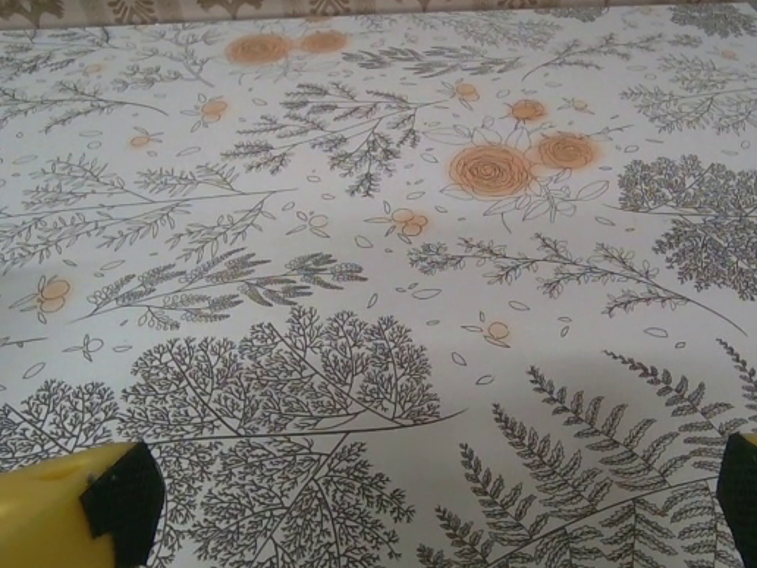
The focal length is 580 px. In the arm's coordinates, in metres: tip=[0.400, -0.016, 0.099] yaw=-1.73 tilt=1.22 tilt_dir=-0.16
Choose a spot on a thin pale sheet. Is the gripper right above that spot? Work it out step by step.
Thin pale sheet: at (436, 292)
Going straight down, the gripper lands: below the picture
Offset right in the picture ~ 0.000 m
Offset up in the picture ~ 0.106 m
Picture right, in the arm's axes = (cos(yaw), sin(yaw)) = (cos(-1.73), sin(-1.73)) = (-0.159, -0.987)
Picture up, in the arm's axes = (-sin(yaw), cos(yaw)) = (0.987, -0.159)
Move = offset right * picture right + offset up * picture up = 0.000 * (-0.159, -0.987) + 0.106 * (0.987, -0.159) = (0.105, -0.017) m
Target = tip + move = (0.400, -0.016) + (0.105, -0.017) = (0.505, -0.033) m
Length of the move = sqrt(0.105**2 + (-0.017)**2) = 0.106 m
Lined up (within 0.02 m)? 0.106 >= 0.02, so no
